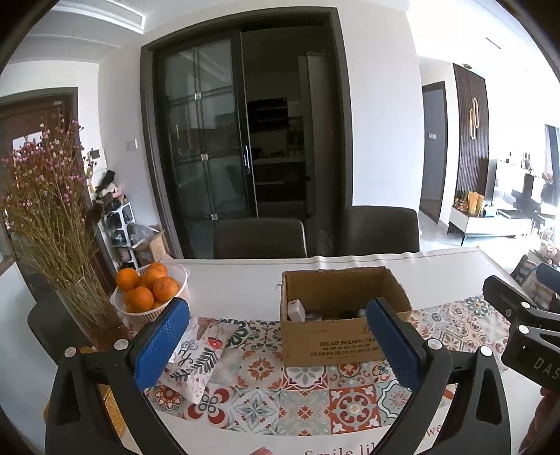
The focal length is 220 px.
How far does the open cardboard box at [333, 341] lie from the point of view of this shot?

approximately 33.4 cm

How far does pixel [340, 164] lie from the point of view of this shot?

approximately 145.4 cm

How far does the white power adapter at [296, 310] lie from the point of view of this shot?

approximately 43.8 cm

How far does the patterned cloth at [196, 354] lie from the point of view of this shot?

approximately 36.1 cm

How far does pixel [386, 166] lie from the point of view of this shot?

approximately 133.6 cm

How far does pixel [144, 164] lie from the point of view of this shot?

approximately 143.6 cm

